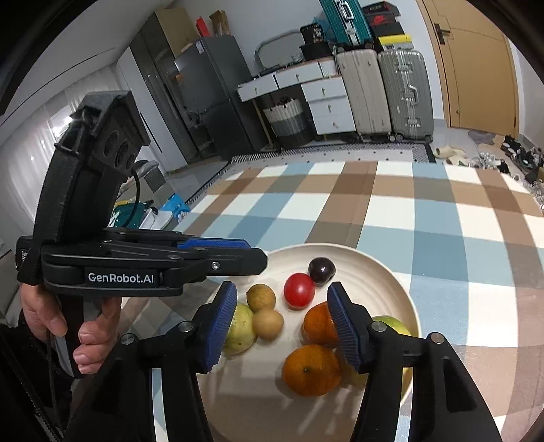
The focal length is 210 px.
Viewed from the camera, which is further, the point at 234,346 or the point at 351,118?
the point at 351,118

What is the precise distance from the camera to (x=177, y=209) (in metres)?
1.073

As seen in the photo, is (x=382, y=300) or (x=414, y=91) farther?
(x=414, y=91)

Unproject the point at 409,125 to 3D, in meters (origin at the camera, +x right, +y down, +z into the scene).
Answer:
(1.068, -0.918, 1.326)

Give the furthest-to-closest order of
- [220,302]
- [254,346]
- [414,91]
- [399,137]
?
1. [399,137]
2. [414,91]
3. [254,346]
4. [220,302]

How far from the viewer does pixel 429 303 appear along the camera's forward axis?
142 millimetres

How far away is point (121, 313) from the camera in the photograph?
0.848ft

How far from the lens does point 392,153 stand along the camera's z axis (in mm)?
1347

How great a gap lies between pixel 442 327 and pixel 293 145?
202.3 centimetres

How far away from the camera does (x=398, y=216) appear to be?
0.228 m

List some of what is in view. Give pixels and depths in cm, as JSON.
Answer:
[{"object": "plate", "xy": [380, 289], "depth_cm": 15.8}]

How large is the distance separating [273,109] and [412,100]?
1232mm

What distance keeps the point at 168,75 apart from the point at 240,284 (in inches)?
111.23

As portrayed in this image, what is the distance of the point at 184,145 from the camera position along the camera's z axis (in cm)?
254.8

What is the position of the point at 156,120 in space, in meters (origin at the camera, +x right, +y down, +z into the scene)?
(-1.830, -1.687, 2.305)

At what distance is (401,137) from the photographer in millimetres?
1445

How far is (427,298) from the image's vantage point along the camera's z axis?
14.6 centimetres

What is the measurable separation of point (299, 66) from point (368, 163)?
1.598 meters
